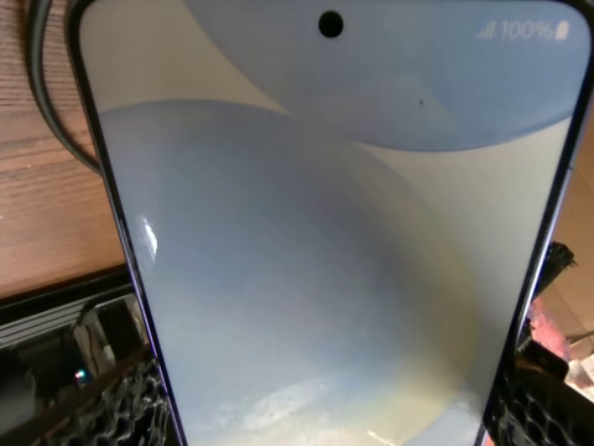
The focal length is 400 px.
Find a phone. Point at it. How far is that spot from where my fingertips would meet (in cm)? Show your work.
Where the fingertips would meet: pixel (333, 366), depth ≈ 9.5 cm
Phone: pixel (338, 136), depth ≈ 6.1 cm
Forward = object depth - fingertip depth = 6.1 - 9.5 = -3.4 cm
Right of the fingertips ≈ 0.1 cm
Down from the fingertips ≈ -4.7 cm
Distance = √(forward² + right² + down²) = √((-3.4)² + 0.1² + (-4.7)²) = 5.8 cm
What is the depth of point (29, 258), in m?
0.256
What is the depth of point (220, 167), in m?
0.064
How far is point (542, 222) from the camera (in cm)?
6.7
